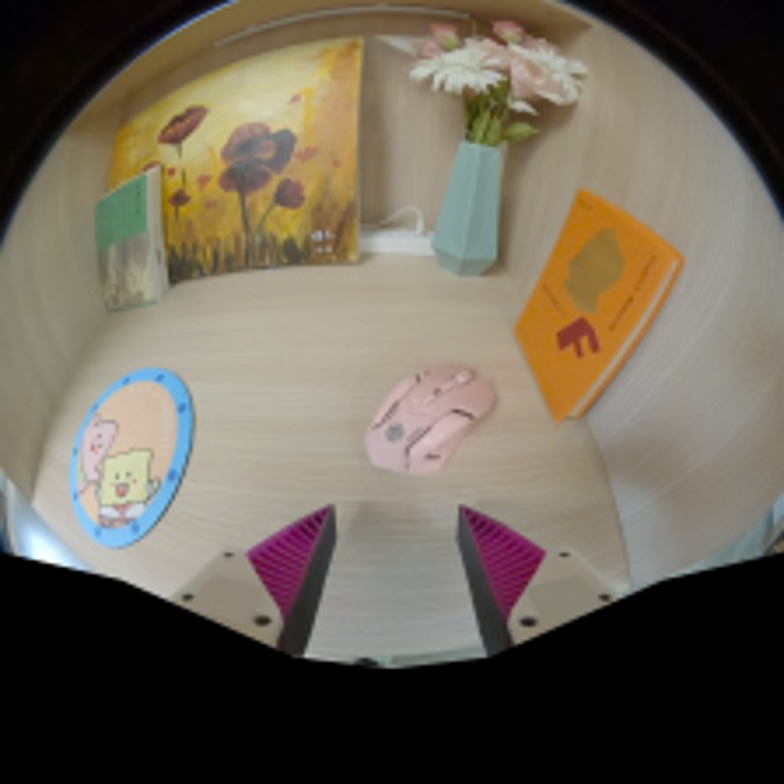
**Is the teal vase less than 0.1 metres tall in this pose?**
Nope.

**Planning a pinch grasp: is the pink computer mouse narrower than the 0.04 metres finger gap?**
Nope.

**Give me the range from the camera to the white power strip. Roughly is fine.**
Approx. 0.43 metres.

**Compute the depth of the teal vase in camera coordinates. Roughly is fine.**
Approx. 0.36 metres.

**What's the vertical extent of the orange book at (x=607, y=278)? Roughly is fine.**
Approx. 0.18 metres.

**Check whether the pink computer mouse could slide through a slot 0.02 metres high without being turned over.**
Nope.

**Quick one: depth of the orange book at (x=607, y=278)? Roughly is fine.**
Approx. 0.18 metres.

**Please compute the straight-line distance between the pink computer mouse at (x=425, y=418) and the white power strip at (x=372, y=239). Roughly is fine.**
Approx. 0.34 metres.

